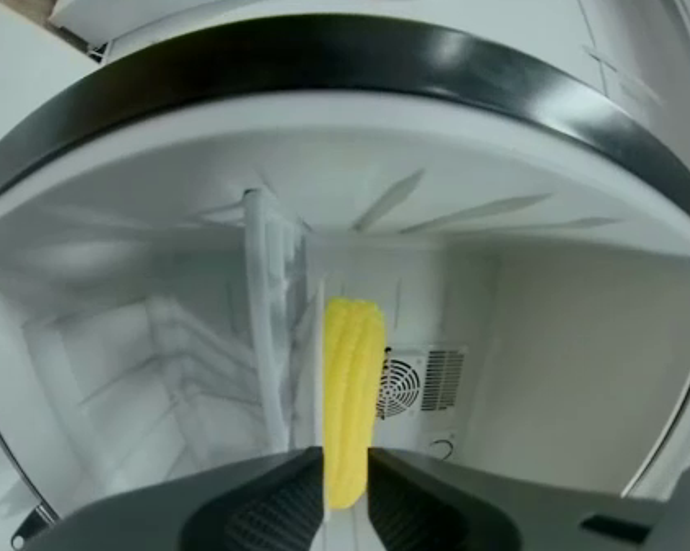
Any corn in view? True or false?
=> true
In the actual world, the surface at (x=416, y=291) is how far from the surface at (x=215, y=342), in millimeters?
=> The surface at (x=416, y=291) and the surface at (x=215, y=342) sit about 235 millimeters from each other.
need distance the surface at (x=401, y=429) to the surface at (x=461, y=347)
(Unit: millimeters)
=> The real-world distance between the surface at (x=401, y=429) and the surface at (x=461, y=347) is approximately 138 millimeters.
